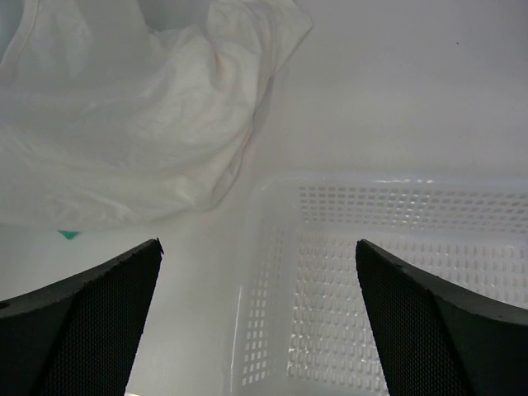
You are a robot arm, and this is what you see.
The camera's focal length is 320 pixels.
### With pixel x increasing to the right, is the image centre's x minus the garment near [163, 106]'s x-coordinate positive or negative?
positive

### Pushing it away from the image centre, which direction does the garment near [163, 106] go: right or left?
left

